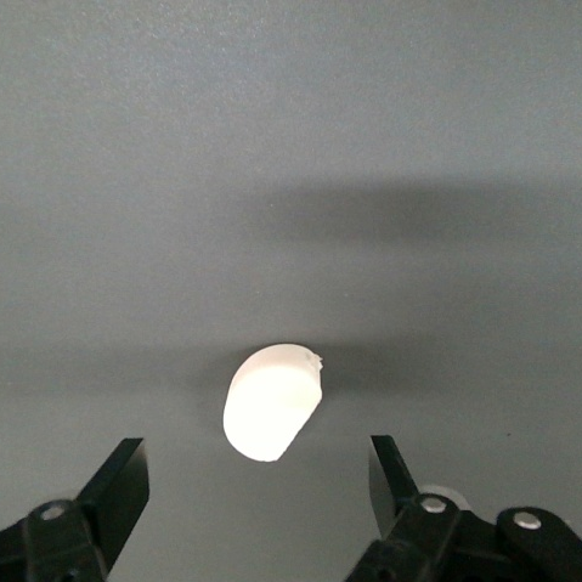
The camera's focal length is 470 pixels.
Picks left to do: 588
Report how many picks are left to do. 588 picks
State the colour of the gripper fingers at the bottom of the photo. Black
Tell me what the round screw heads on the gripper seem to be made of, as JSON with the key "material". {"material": "metal"}
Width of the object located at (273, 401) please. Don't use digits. Five centimetres.
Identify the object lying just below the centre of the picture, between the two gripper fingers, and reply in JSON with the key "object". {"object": "smooth, rounded white object with one slanted straight edge"}
